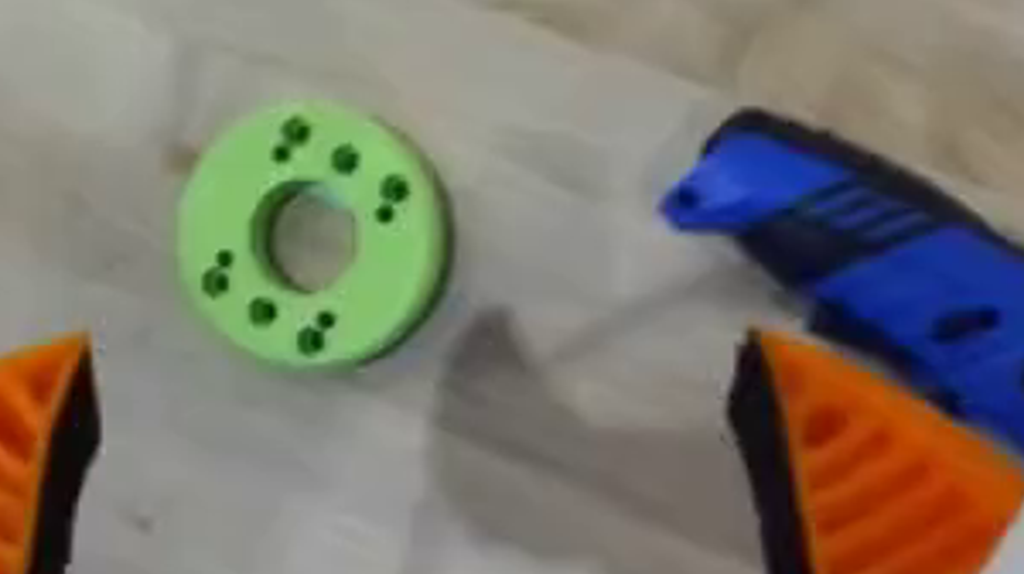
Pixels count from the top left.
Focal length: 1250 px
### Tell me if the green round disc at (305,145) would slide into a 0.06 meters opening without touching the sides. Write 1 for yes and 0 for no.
0

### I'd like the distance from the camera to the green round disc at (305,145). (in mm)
408

